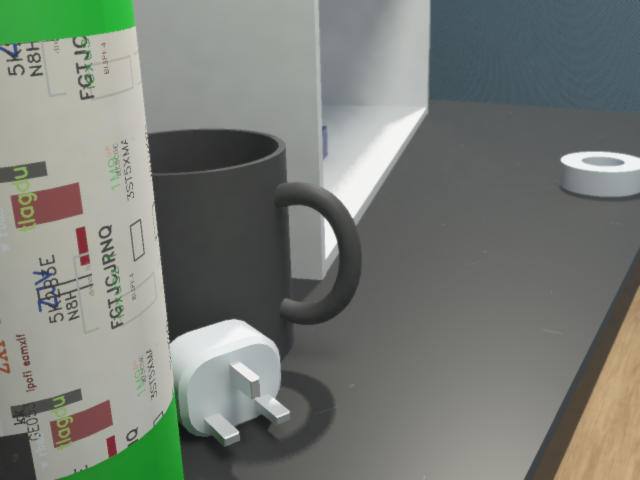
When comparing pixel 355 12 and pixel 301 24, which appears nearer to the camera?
pixel 301 24

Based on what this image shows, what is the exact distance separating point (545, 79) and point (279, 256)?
3.981m

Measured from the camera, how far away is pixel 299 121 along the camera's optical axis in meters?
0.407

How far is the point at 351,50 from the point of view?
88.6cm

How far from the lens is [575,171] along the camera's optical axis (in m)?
0.577

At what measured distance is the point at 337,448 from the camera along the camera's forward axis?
0.285 metres

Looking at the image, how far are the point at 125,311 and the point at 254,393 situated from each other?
8.0 cm

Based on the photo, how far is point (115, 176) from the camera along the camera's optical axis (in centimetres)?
20.1

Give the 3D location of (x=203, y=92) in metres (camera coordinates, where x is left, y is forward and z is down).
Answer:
(0.063, 0.414, -0.080)

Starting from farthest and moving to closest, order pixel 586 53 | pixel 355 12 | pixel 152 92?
pixel 586 53 > pixel 355 12 > pixel 152 92

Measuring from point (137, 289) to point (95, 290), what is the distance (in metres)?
0.016

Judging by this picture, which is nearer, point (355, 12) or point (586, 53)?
point (355, 12)

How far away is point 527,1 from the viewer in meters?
3.991

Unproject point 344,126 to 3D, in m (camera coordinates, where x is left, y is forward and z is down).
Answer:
(-0.025, 0.795, -0.118)

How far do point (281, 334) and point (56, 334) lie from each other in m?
0.158

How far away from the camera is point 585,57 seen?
3.839 meters

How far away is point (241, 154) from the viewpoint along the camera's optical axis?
14.69 inches

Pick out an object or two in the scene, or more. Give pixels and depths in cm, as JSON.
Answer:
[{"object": "charger", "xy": [225, 378], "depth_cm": 28.8}]
